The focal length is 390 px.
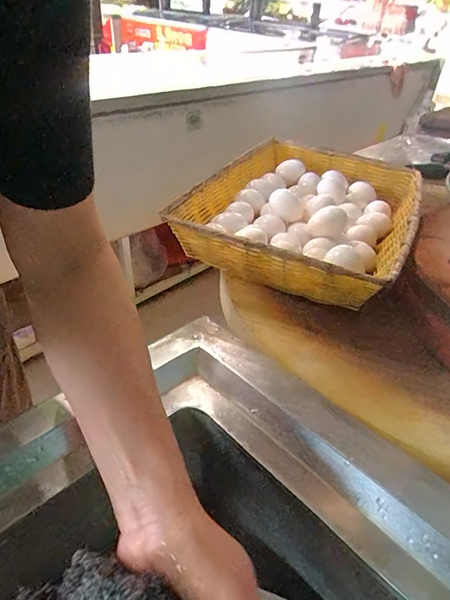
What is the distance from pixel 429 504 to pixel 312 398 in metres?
0.116

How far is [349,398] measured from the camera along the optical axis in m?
0.364

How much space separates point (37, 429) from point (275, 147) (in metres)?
0.654

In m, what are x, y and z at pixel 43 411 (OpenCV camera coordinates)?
(-0.153, 0.094, 0.330)

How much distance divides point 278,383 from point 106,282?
0.181 m

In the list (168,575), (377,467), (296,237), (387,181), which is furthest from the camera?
(387,181)

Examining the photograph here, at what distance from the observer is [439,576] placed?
254mm

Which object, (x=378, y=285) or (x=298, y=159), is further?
(x=298, y=159)

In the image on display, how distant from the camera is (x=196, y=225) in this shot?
1.485ft

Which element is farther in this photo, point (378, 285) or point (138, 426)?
point (378, 285)

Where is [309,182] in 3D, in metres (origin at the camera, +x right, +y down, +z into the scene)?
(0.153, -0.213, 0.709)

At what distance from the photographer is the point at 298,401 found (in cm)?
35.1

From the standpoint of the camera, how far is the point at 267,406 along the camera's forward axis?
34.8 centimetres

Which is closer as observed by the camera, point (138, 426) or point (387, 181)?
point (138, 426)

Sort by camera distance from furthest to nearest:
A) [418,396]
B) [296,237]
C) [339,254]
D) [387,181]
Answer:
1. [387,181]
2. [296,237]
3. [339,254]
4. [418,396]

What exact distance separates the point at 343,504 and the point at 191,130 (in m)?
1.373

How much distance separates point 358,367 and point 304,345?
0.058 metres

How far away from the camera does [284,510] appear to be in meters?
0.322

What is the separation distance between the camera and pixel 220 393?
1.211 ft

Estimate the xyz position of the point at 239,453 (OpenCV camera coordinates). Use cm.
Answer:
(1.3, 13.4, 34.2)

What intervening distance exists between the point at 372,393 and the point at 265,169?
1.698ft

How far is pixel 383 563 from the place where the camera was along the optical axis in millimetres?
261

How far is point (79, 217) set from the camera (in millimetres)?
302
